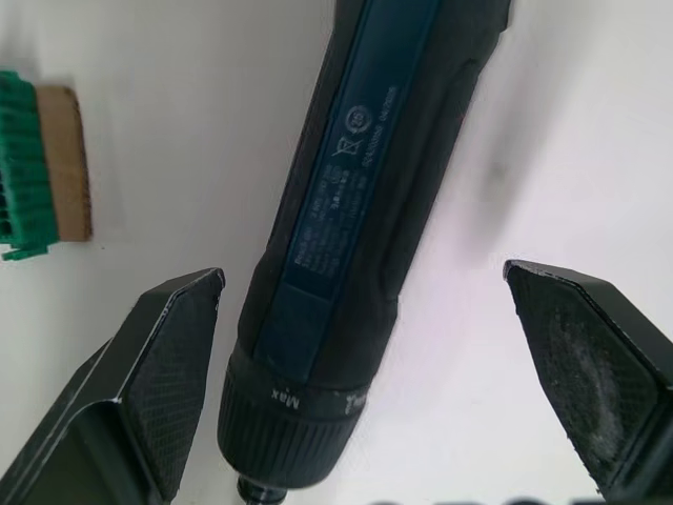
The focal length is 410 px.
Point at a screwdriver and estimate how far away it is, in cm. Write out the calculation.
Pixel: (347, 210)
Endpoints: (277, 214), (411, 264)
Size in pixels = √((411 − 277)² + (264 − 214)²) = 143 px
Actual size ≈ 3.3 cm
Depth = focal length × actual size / size in pixels = 410 × 3.3 / 143 = 9.5 cm
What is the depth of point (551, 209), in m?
0.11
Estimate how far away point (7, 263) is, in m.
0.13
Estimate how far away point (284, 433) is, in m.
0.10
